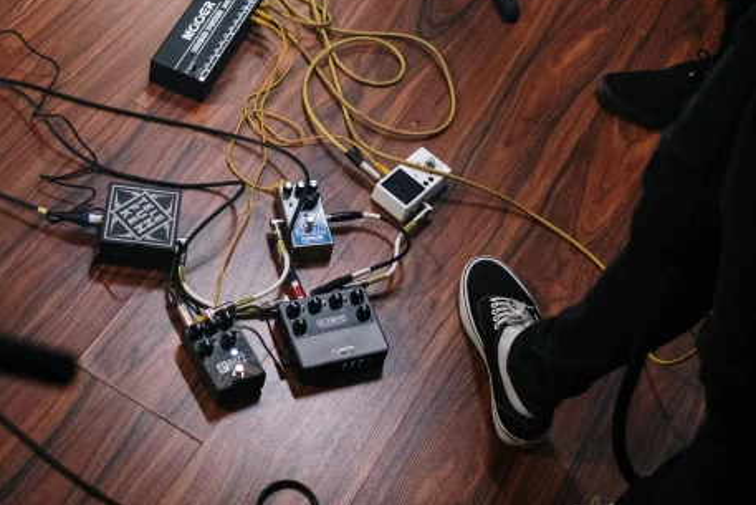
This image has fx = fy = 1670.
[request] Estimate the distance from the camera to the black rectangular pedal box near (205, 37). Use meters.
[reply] 2.31 metres
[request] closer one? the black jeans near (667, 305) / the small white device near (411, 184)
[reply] the black jeans
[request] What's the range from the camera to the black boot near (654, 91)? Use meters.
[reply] 2.36 metres
